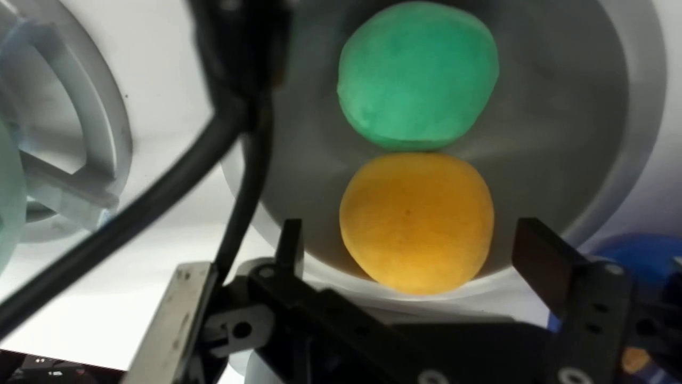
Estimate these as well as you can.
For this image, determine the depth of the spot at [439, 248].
14.7 cm.
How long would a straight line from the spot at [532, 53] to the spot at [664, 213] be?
8.3 cm.
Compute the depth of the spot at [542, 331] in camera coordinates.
9.4 cm.
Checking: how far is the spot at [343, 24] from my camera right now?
14.1 cm.
